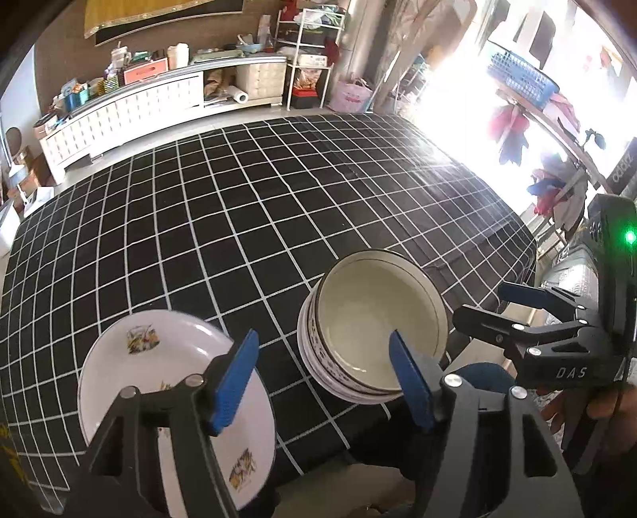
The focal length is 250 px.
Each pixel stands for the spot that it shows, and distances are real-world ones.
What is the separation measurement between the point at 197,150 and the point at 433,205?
1.503 feet

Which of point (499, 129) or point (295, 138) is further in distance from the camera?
point (499, 129)

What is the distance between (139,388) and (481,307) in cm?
42.8

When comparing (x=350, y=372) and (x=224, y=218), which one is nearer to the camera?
(x=350, y=372)

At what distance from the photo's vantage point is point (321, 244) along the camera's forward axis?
309 millimetres

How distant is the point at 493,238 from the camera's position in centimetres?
40.6

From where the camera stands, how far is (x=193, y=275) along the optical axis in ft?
0.819

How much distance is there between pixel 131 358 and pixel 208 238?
173 mm

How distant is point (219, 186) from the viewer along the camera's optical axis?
336 millimetres

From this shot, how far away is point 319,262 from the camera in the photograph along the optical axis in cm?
29.2

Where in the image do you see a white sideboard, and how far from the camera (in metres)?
(139, 111), 0.933 metres

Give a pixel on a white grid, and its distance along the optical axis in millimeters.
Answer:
(259, 207), 325 millimeters

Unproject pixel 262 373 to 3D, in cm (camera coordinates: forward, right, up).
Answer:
(20.9, -5.7, -10.1)

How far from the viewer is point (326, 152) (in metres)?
0.441

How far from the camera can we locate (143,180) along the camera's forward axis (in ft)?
1.042

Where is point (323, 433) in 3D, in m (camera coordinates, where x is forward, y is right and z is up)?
(0.185, 0.001, -0.153)

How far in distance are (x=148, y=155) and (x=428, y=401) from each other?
1.804 feet

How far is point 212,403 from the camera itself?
6.7 cm

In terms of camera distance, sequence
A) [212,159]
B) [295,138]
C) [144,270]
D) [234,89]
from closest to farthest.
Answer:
[144,270] < [212,159] < [295,138] < [234,89]
